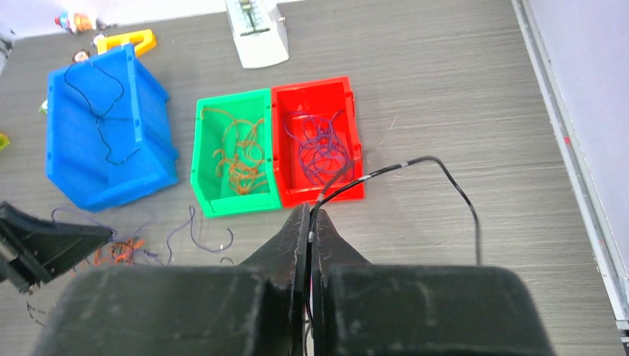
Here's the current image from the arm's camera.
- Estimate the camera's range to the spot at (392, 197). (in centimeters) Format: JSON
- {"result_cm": 48}
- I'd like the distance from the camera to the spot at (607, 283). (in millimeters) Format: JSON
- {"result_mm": 401}
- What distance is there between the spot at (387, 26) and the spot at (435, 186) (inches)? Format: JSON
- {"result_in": 13}
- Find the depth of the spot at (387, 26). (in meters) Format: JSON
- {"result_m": 0.61}
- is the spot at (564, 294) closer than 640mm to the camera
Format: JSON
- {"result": true}
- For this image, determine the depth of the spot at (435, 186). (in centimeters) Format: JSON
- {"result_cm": 48}
